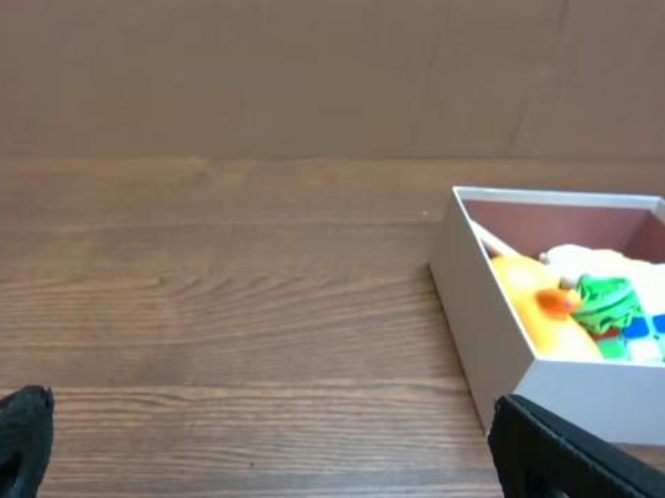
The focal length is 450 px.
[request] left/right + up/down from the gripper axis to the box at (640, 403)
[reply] right: 23.7 centimetres; down: 14.3 centimetres
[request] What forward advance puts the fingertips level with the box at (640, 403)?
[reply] 14.5 centimetres
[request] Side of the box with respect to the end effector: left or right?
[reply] right
